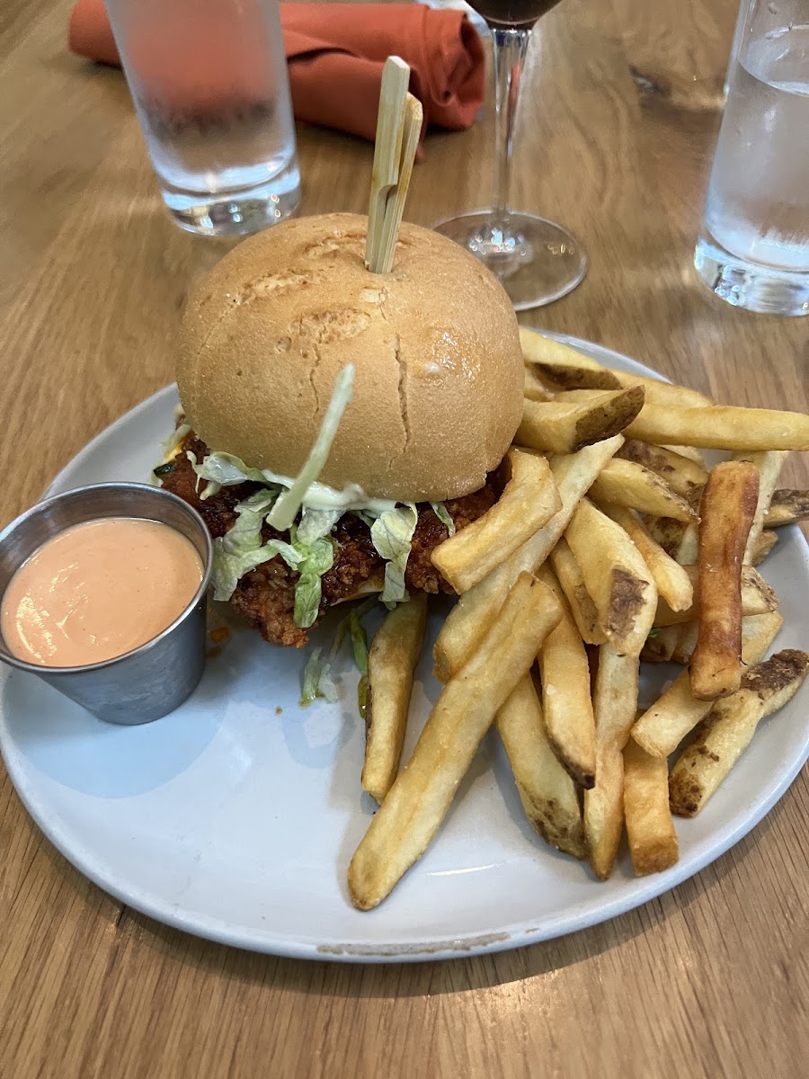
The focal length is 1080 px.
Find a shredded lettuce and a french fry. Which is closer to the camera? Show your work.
Shredded lettuce: at (315, 454), depth: about 26.7 cm
French fry: at (448, 741), depth: about 29.9 cm
Compare the depths: 26.7 < 29.9
Closer to the camera: shredded lettuce
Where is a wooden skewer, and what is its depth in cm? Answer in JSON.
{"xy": [392, 164], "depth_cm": 29.5}
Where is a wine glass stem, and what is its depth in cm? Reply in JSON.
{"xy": [505, 106], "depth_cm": 48.0}
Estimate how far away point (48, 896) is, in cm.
30.6
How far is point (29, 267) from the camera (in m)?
0.56
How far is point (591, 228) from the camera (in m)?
0.57
